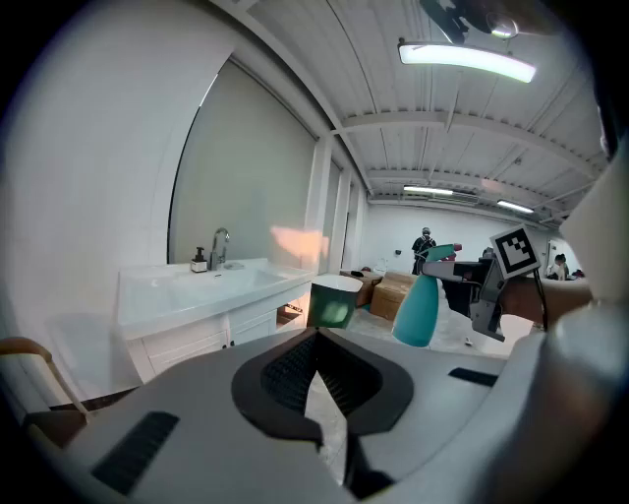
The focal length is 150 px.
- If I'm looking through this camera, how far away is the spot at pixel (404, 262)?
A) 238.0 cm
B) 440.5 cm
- B
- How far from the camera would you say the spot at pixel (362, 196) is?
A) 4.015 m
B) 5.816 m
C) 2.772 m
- A
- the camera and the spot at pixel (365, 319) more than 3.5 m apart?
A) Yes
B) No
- B
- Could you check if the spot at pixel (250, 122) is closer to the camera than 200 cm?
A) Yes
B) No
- A
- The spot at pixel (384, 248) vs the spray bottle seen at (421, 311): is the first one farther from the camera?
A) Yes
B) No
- A
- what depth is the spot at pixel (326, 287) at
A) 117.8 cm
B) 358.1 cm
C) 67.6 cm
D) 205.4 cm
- A
